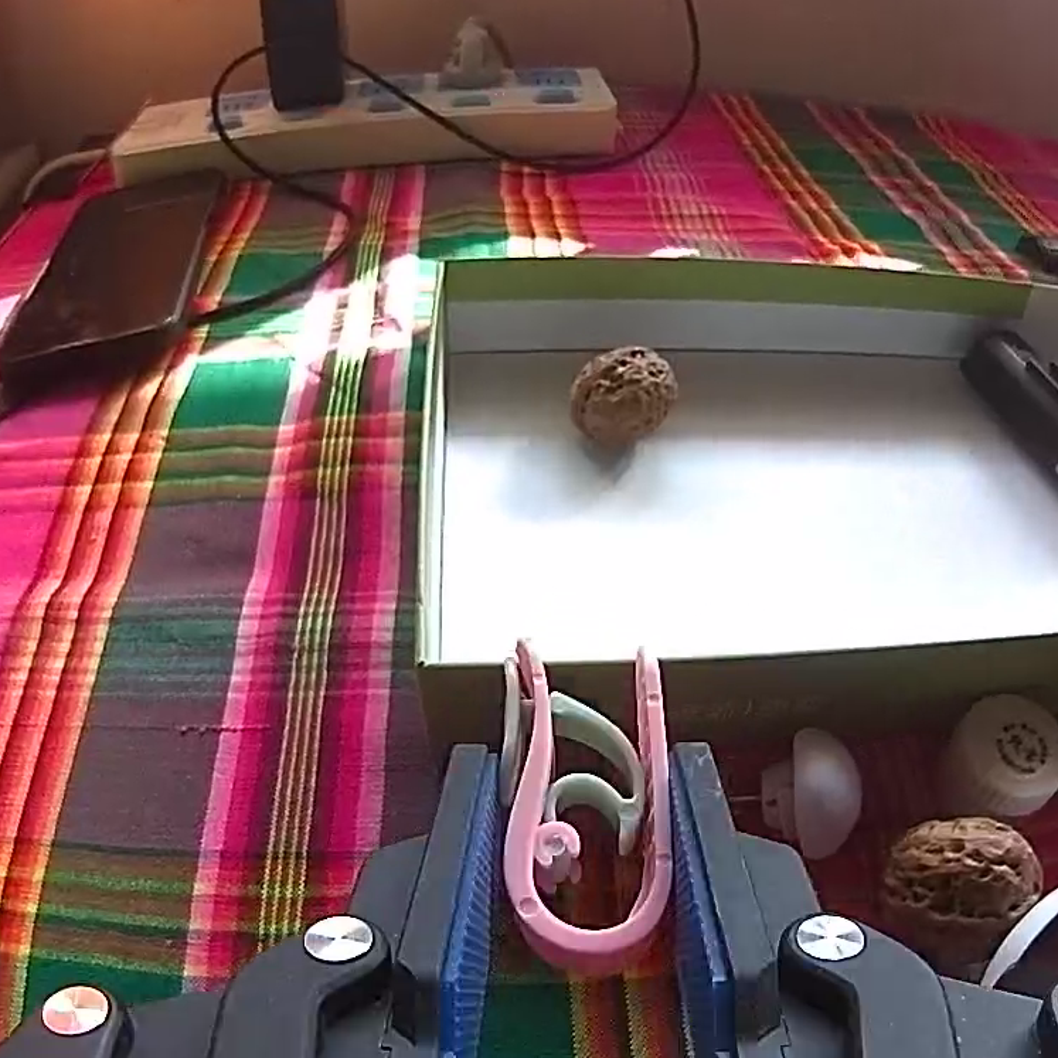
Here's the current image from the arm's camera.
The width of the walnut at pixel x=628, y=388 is 30 millimeters.
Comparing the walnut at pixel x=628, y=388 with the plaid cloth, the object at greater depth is the walnut.
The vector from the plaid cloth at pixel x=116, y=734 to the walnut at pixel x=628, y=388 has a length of 155 millimeters.
